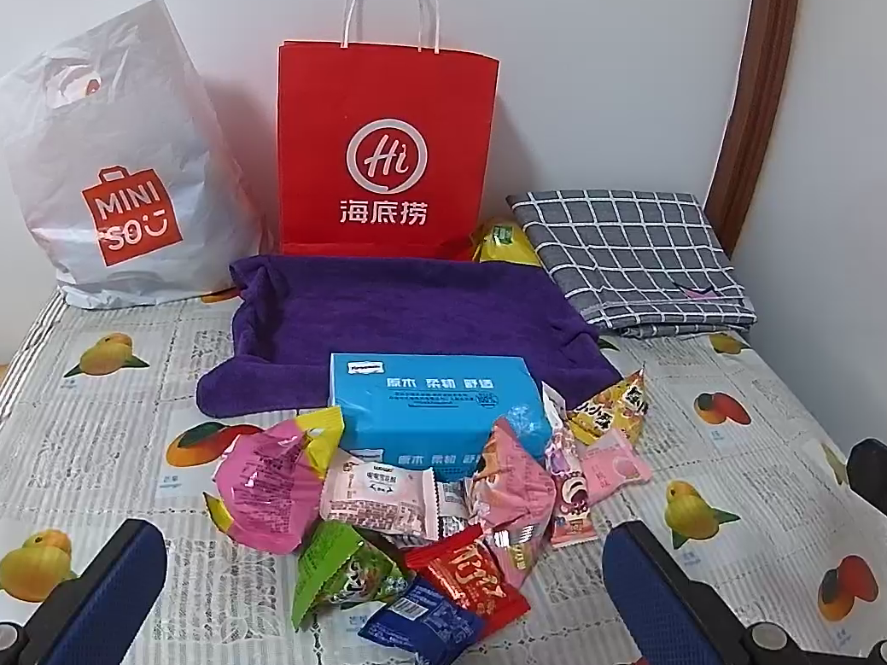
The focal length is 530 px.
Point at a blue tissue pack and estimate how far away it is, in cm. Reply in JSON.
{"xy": [411, 412], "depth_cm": 35.4}
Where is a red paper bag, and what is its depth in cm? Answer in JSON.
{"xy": [382, 131], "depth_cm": 49.7}
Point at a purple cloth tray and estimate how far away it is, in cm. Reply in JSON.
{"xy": [306, 308], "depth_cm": 55.1}
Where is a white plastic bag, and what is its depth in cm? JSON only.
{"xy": [126, 181], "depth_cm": 44.5}
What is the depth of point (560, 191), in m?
0.66
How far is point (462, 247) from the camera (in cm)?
60.0
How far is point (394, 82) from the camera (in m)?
0.47
